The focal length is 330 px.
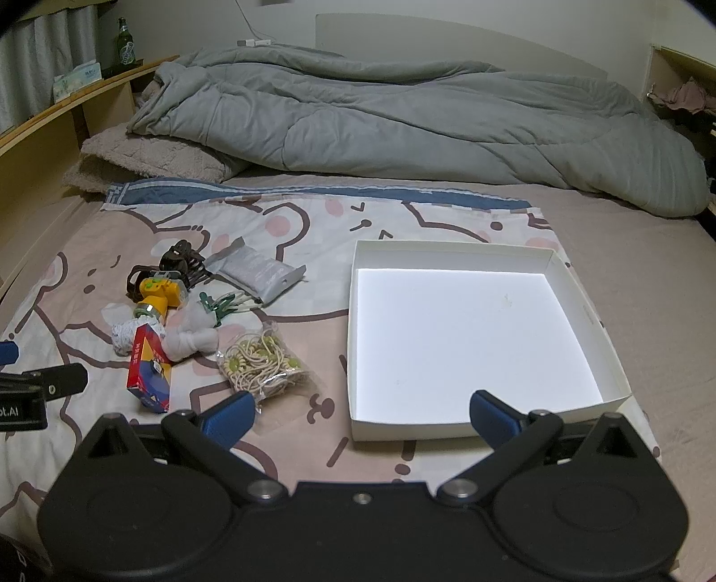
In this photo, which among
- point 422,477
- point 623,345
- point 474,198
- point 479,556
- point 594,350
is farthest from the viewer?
point 474,198

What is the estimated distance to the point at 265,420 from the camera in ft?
1.05

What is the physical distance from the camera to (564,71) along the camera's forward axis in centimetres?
85.4

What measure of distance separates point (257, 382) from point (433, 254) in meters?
0.30

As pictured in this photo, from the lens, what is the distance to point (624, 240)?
23.77 inches

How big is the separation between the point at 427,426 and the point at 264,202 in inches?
19.19

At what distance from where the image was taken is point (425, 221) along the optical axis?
55.4 centimetres

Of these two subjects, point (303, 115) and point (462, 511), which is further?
point (303, 115)

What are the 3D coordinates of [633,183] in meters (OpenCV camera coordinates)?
(0.772, -0.364, 0.670)

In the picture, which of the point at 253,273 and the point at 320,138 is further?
the point at 320,138

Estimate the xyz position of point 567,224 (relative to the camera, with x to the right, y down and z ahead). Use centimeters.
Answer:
(45.4, -19.4, 63.1)

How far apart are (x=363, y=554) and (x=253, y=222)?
58.2 cm

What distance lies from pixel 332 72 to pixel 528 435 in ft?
3.40

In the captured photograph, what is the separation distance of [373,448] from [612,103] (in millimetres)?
1326

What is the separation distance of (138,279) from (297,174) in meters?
0.46

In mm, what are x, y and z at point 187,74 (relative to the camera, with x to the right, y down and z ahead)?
(-434, -575, 574)

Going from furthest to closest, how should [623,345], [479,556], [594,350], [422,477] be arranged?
[623,345], [594,350], [422,477], [479,556]

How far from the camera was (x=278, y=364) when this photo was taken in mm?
341

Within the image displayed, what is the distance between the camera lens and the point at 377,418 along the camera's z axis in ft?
1.07

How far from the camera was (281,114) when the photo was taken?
680 mm

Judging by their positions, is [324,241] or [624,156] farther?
[624,156]

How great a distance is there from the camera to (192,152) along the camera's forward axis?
64.1 centimetres

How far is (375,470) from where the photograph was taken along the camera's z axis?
29.1 centimetres
